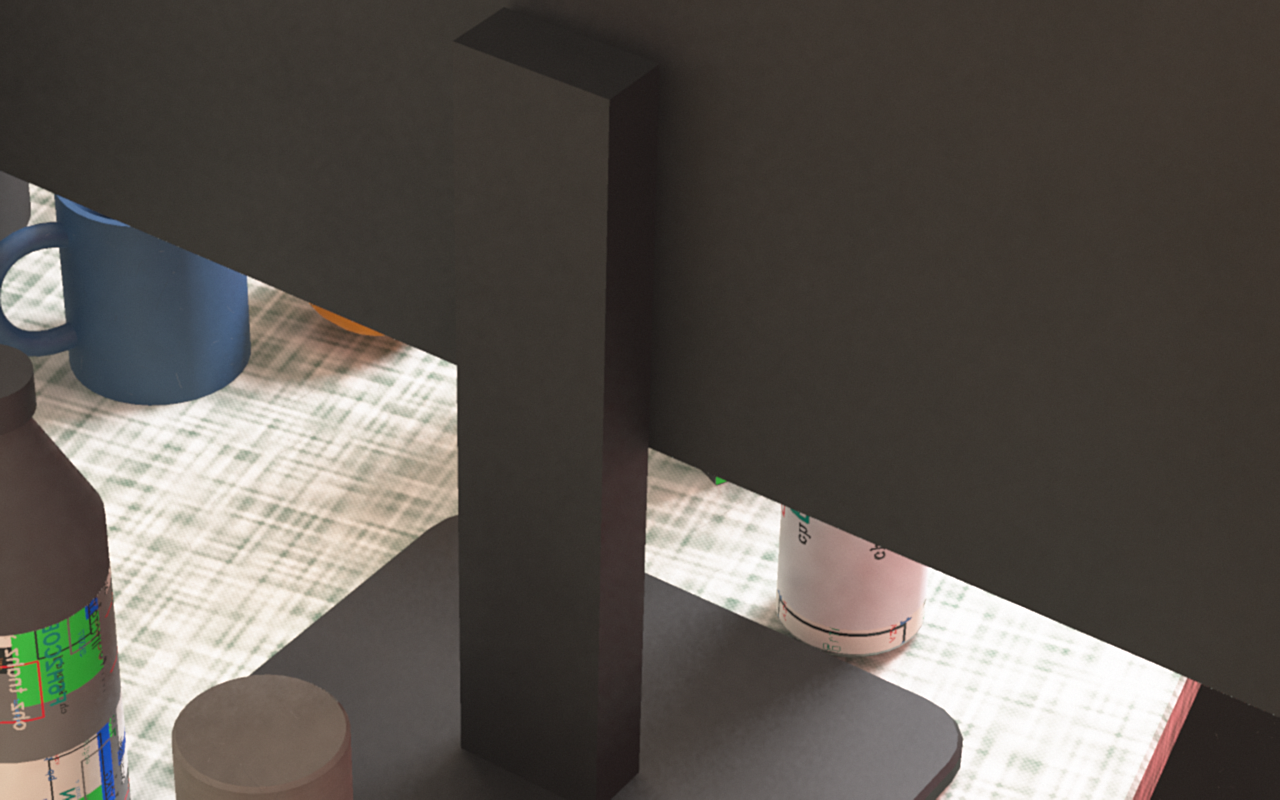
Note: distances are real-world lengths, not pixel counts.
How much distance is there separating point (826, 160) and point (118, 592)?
378 mm

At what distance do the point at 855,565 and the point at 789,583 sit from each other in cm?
3.1

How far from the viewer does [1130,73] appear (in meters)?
0.89

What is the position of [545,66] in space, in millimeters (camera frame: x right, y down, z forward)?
(-27, -95, 976)

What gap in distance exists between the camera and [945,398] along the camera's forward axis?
979 millimetres

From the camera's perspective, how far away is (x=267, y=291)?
1379 millimetres

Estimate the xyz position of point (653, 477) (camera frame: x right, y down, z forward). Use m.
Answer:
(0.005, 0.029, 1.284)

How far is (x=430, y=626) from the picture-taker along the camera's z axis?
3.920ft

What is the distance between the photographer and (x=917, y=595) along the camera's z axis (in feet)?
3.92

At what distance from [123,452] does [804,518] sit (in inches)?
10.92

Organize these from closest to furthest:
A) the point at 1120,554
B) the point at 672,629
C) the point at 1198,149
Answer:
the point at 1198,149 < the point at 1120,554 < the point at 672,629

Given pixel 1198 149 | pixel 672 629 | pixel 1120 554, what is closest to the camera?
pixel 1198 149

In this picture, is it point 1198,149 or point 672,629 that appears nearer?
point 1198,149

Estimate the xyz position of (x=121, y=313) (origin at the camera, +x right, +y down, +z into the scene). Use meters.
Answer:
(-0.195, -0.033, 1.290)

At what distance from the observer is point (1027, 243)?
3.064 feet

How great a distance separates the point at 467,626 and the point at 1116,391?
0.864 feet

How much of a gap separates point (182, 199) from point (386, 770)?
200mm

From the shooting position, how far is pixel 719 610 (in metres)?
1.21

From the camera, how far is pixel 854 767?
3.741 ft

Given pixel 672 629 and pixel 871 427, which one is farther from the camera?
pixel 672 629

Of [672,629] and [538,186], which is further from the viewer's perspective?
[672,629]

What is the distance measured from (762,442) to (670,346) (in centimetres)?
4.0

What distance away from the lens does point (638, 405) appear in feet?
3.42
